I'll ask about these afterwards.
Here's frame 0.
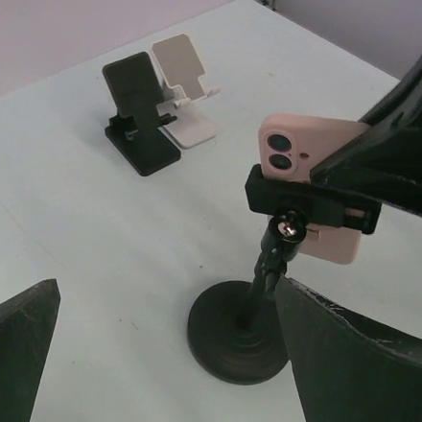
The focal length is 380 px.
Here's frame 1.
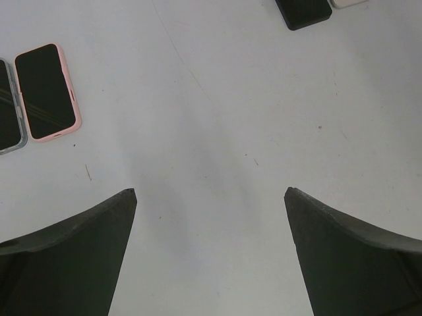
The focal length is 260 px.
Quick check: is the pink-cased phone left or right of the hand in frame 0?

right

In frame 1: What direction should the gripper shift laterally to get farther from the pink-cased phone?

right

